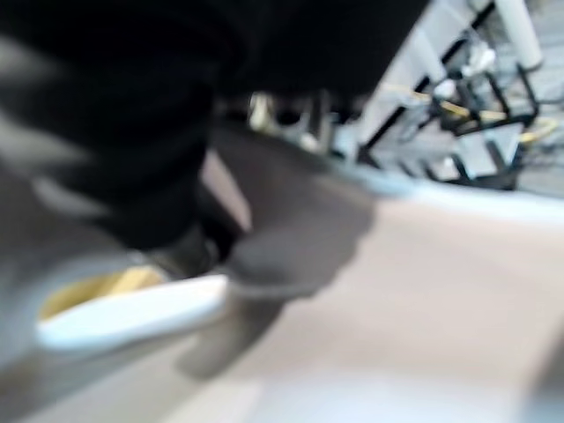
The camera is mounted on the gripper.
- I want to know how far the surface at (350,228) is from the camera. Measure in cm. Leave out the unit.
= 9.8
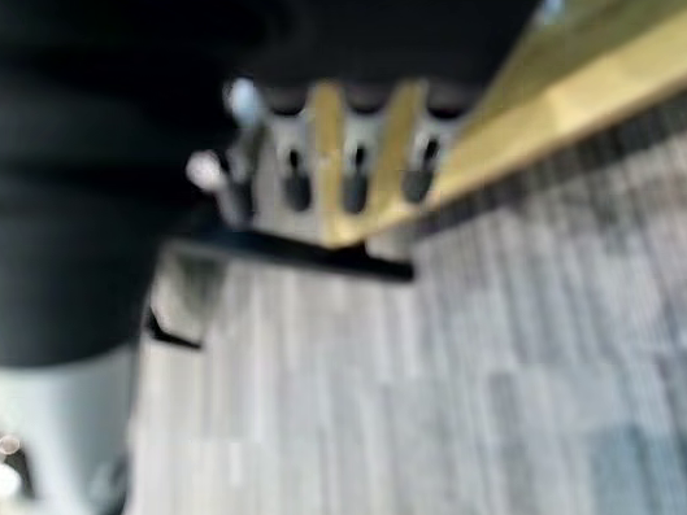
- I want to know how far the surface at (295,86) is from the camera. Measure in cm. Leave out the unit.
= 9.2
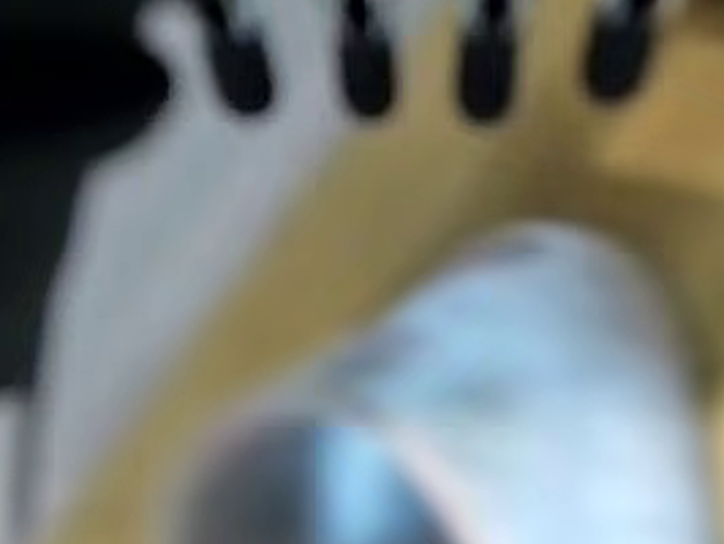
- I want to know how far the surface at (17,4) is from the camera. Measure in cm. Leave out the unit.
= 5.8
